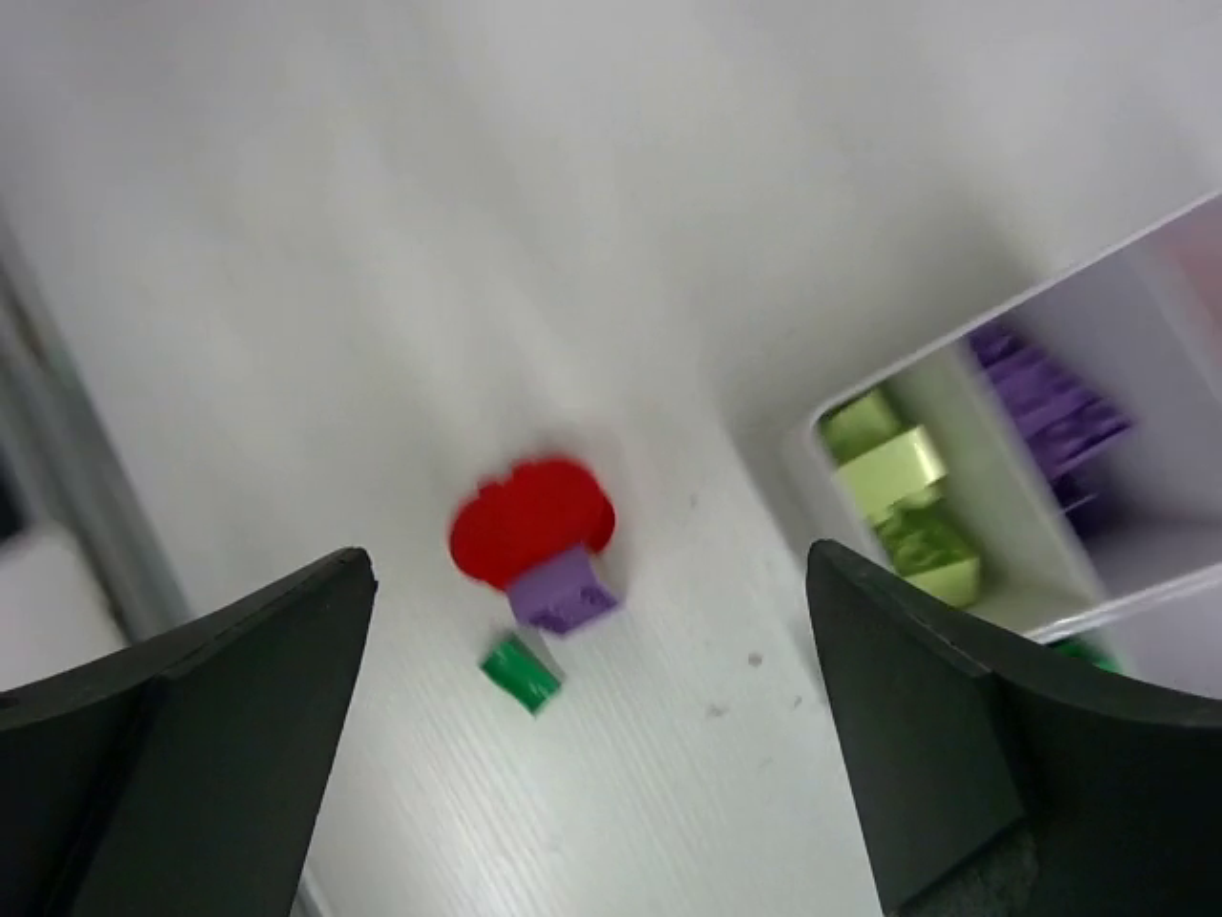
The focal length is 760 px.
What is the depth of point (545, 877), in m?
0.31
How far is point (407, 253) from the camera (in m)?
0.33
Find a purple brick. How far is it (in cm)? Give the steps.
Pixel: (558, 597)
Edge pixels: (518, 618), (596, 576)
Size in the image = √((596 − 518)² + (618 − 576)²) = 89 px
True size ≈ 3.1 cm
Depth = focal length × true size ÷ size in the image = 760 × 3.1 ÷ 89 = 26.5 cm
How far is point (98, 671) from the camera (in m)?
0.09
